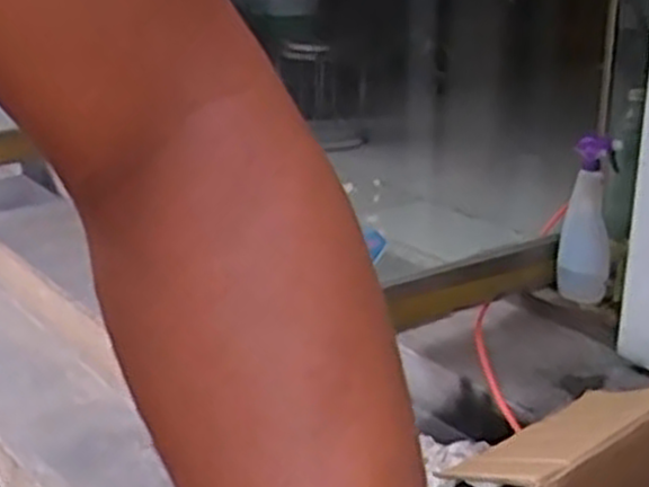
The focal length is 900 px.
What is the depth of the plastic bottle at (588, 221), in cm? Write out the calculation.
Edge pixels: (594, 135), (579, 304)
Actual span ≈ 30.2 cm
Span in pixels = √((594 − 579)² + (304 − 135)²) = 170 px
Depth = focal length × actual span ÷ span in pixels = 900 × 30.2 ÷ 170 = 159.9 cm
